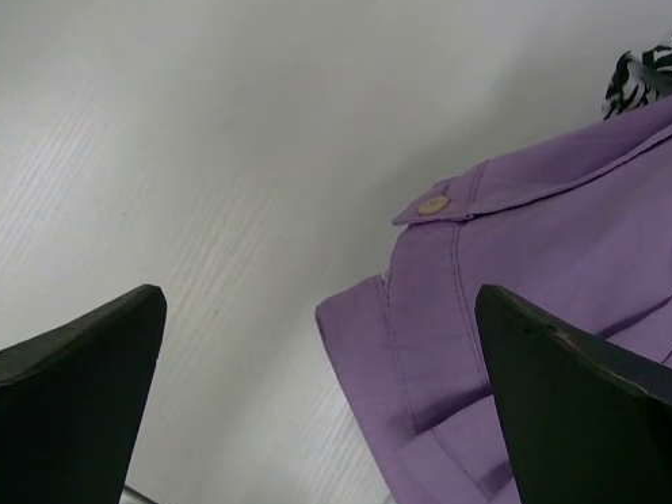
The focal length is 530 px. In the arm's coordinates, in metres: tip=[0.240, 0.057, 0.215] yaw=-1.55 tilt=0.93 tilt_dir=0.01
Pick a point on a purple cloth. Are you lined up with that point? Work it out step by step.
Purple cloth: pixel (622, 224)
Where the gripper would land if lowered vertically: (320, 274)
Error right in the picture ≈ 0.108 m
Error up in the picture ≈ 0.024 m
Picture right, in the arm's axes = (cos(yaw), sin(yaw)) = (cos(-1.55), sin(-1.55)) = (0.021, -1.000)
Picture up, in the arm's axes = (-sin(yaw), cos(yaw)) = (1.000, 0.021)
Move = error right × picture right + error up × picture up = 0.108 × (0.021, -1.000) + 0.024 × (1.000, 0.021) = (0.026, -0.107) m
New position = tip + move = (0.240, 0.057) + (0.026, -0.107) = (0.266, -0.050) m
Length of the move = √(0.026² + (-0.107)²) = 0.110 m
Lined up (within 0.02 m)? 0.110 ≥ 0.02, so no
